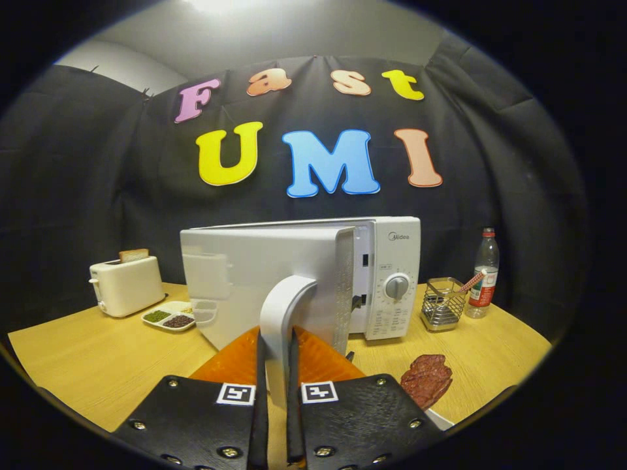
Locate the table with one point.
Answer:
(115, 365)

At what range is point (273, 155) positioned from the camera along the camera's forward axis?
2.448 ft

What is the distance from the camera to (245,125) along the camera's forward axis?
2.492 feet

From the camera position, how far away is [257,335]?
0.367 feet

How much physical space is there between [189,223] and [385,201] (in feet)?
2.465

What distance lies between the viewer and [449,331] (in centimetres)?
30.5

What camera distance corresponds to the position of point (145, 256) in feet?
1.575

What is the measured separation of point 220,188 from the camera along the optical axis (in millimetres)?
750

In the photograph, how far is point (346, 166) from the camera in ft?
2.392

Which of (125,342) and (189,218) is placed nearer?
(125,342)

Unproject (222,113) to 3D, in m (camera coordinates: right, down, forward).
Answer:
(-0.386, -0.651, 0.769)

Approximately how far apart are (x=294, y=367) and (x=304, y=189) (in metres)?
0.702

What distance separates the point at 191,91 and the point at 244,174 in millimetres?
773

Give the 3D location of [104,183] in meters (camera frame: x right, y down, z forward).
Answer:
(-0.945, -0.299, 0.601)

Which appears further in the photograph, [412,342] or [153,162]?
[153,162]

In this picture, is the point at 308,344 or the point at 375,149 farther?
the point at 375,149

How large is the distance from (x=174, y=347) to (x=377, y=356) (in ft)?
1.164

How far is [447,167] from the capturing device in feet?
2.292
